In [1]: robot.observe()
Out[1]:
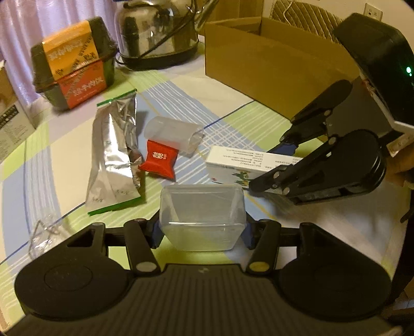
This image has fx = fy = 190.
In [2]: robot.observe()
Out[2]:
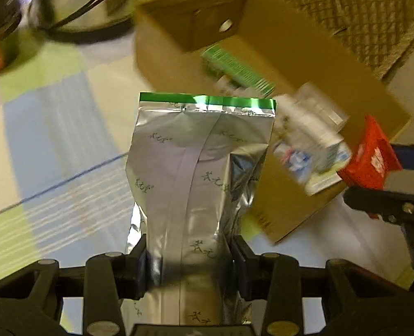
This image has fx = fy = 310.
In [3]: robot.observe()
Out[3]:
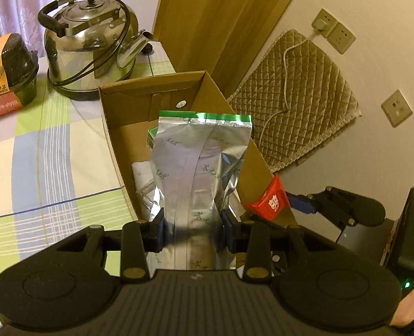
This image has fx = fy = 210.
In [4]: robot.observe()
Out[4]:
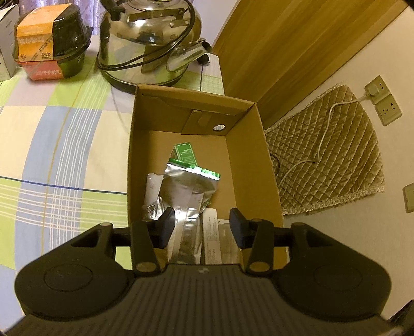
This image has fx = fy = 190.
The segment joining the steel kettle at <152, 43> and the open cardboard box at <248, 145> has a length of 262 millimetres.
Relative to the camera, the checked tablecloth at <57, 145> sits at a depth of 299 millimetres.
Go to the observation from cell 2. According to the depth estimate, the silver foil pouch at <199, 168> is 130 millimetres from the camera.
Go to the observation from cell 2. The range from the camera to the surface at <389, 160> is 193 millimetres.
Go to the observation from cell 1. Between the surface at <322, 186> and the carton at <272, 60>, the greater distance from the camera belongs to the carton at <272, 60>.
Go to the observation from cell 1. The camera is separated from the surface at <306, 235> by 78 millimetres.
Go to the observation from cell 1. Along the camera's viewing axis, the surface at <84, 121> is 323 millimetres out.
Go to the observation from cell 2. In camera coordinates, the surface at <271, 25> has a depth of 458 millimetres.
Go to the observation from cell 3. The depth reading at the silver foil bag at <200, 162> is 127 millimetres.
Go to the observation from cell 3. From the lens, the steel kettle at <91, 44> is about 304 millimetres away.
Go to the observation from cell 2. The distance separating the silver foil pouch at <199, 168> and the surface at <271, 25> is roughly 418 millimetres.
